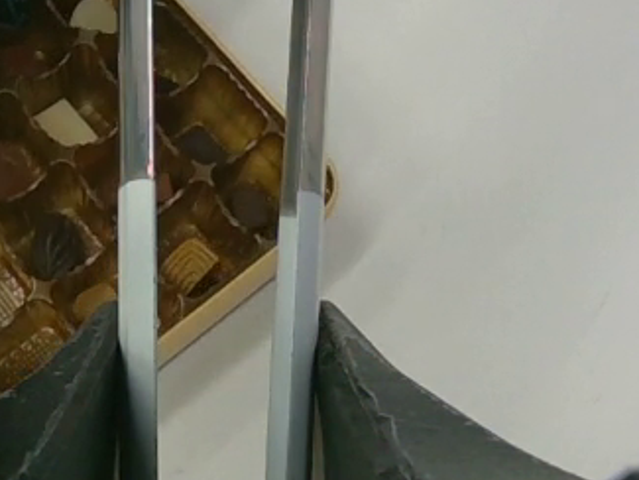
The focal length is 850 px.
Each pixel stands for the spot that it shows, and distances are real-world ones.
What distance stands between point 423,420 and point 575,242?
1.249 ft

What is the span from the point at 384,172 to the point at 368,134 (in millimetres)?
22

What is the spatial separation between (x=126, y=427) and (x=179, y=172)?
27.0cm

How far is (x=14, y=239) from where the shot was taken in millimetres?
357

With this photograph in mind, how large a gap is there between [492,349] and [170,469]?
0.165 m

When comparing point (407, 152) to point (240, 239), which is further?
point (407, 152)

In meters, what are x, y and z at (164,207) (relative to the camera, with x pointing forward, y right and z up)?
(0.369, -0.069, 0.014)

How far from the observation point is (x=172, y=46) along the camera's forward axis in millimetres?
397

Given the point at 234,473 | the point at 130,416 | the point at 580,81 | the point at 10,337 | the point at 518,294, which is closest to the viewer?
the point at 130,416

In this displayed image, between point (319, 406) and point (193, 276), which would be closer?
point (319, 406)

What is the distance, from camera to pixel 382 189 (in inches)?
17.45

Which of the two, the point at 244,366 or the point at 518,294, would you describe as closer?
the point at 244,366

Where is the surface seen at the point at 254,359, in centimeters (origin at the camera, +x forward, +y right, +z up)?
(39.9, -3.1, -5.6)

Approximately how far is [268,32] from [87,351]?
1.224 feet

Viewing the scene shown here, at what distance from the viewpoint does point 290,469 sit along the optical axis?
11.6cm

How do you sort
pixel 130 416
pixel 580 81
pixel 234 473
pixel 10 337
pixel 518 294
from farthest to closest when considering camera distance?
pixel 580 81 → pixel 518 294 → pixel 234 473 → pixel 10 337 → pixel 130 416

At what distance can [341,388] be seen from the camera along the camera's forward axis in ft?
0.344

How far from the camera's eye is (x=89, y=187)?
14.43 inches

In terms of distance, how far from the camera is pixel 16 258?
354 mm

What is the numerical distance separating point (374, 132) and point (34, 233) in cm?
18.7

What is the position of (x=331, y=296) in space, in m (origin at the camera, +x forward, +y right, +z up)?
(0.418, 0.004, -0.027)

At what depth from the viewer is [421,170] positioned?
17.81 inches

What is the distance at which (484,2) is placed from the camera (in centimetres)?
49.9
